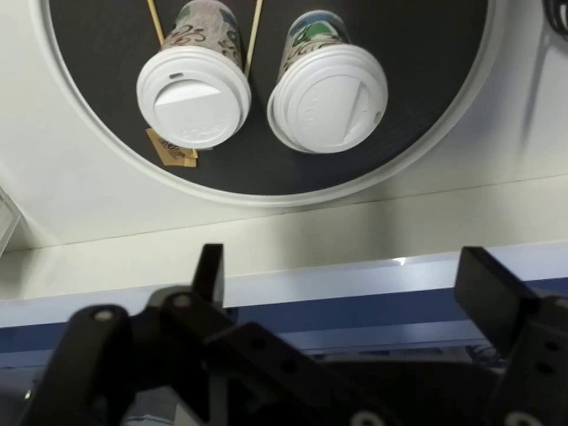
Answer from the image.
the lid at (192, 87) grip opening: 9 centimeters.
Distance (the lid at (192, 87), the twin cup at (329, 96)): 10 centimeters.
